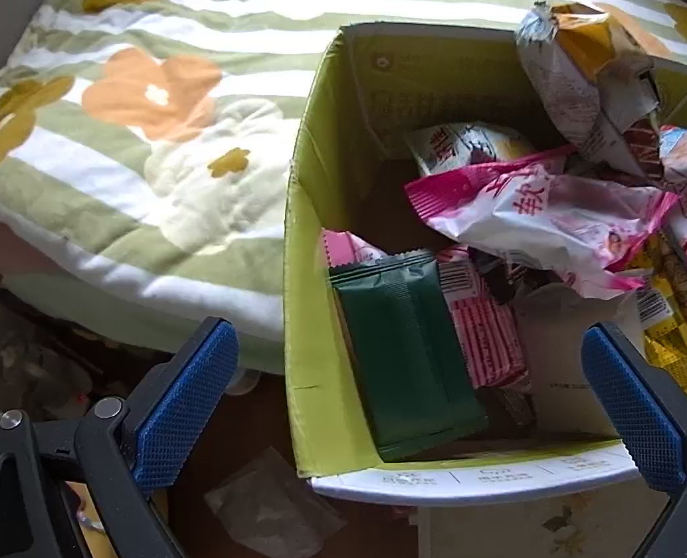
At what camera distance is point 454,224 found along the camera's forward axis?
0.197 metres

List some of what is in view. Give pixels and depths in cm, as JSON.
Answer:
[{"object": "flowered bed", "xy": [146, 99], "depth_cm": 61.7}, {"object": "green cardboard box", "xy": [305, 265], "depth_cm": 17.5}]

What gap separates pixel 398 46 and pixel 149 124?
525 millimetres

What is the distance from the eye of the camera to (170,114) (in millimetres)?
627

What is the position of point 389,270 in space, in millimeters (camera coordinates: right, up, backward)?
(23, 4, -203)

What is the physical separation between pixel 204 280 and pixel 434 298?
0.389 m

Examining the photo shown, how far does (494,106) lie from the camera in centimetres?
26.7

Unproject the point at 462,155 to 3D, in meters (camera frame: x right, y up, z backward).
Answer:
(0.071, 0.074, -0.230)

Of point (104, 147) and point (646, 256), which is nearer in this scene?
point (646, 256)

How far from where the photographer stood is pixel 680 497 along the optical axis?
0.146 ft

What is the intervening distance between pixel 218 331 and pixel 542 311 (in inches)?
6.46

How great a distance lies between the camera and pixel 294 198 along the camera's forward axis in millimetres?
178

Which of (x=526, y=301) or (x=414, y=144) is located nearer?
(x=526, y=301)

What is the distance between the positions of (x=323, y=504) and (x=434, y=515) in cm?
76.9

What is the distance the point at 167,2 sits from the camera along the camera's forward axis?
0.752 m

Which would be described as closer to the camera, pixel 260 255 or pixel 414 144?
pixel 414 144

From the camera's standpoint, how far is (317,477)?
13.2 cm

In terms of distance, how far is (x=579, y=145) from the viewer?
0.209 m
